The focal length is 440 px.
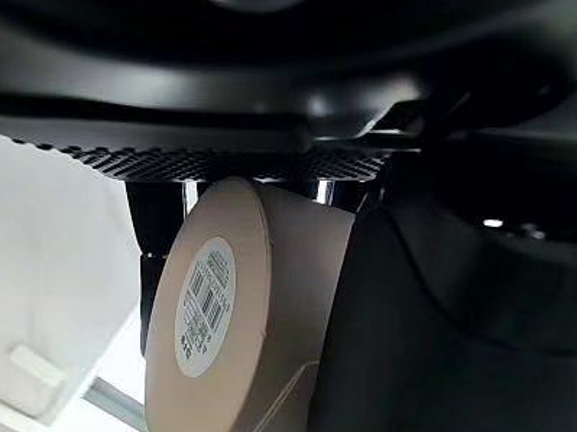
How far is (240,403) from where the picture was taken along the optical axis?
0.078 meters

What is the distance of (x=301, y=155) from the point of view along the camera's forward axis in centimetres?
8.6

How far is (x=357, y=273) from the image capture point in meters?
0.071

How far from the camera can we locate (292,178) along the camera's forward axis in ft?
0.351

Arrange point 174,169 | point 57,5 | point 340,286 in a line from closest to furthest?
1. point 57,5
2. point 340,286
3. point 174,169

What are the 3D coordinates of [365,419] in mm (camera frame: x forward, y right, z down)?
(67, 12, 32)

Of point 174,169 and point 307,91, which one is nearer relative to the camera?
point 307,91

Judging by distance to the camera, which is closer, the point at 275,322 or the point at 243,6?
the point at 243,6

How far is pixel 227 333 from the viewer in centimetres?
8.7

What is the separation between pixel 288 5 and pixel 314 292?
5.0 centimetres

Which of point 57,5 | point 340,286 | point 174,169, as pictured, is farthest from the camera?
point 174,169

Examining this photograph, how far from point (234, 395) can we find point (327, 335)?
2.1 cm

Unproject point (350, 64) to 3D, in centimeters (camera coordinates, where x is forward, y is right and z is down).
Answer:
(5.1, 0.7, -1.7)

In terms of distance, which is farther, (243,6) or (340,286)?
(340,286)

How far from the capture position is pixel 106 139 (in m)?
0.062

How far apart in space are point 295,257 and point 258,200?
0.050ft

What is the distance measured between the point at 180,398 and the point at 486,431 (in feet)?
0.214

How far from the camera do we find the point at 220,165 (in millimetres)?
92

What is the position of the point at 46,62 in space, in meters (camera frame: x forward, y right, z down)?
(0.050, -0.027, -0.017)

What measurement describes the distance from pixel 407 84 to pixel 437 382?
1.55 inches

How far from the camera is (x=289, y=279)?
0.267 feet

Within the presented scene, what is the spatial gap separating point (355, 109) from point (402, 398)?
0.041 metres

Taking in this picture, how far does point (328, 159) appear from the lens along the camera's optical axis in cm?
8.8
